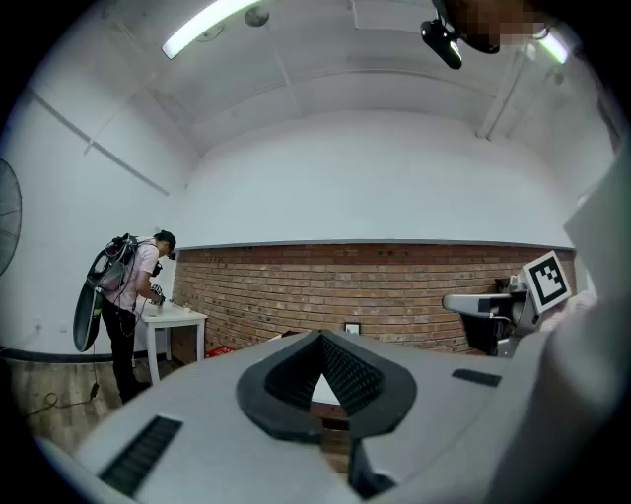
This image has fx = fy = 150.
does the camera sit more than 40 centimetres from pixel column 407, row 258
Yes.
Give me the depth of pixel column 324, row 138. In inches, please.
49.6 inches.
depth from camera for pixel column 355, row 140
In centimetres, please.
117.1 centimetres.
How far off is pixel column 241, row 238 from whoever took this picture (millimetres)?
1147 millimetres.
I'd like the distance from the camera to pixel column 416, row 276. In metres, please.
0.914 metres.
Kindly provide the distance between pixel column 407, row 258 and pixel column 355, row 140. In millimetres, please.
1152 millimetres.
